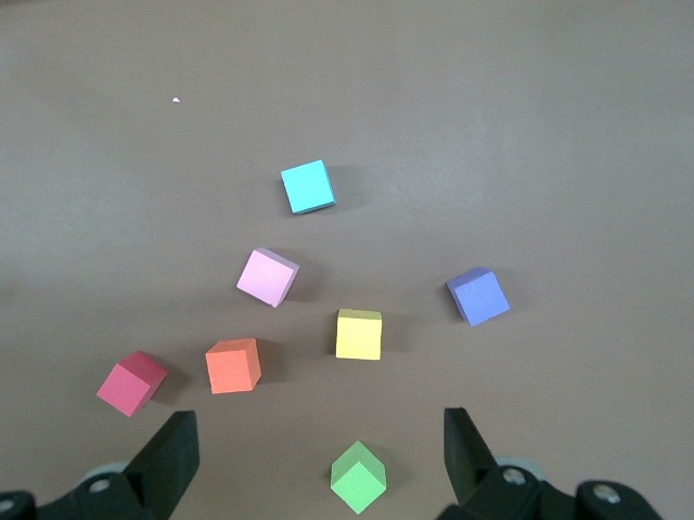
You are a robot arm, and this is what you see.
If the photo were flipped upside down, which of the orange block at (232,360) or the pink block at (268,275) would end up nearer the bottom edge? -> the pink block
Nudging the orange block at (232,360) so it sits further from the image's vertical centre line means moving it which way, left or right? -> left
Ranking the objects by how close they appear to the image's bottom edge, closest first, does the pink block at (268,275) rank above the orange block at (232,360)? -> no
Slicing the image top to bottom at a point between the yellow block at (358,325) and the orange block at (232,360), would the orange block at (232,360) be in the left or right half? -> left
